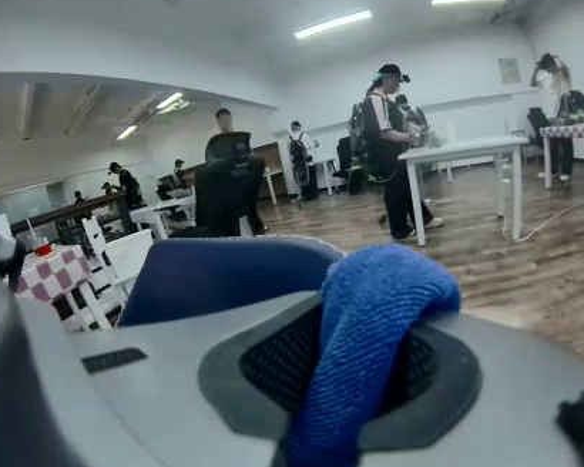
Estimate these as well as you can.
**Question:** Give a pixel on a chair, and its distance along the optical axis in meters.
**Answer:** x=224, y=272, 0.2 meters

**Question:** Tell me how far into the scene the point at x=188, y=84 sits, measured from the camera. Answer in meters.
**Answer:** 2.5 meters

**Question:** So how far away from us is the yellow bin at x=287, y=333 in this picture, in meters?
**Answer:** I don't see a yellow bin.

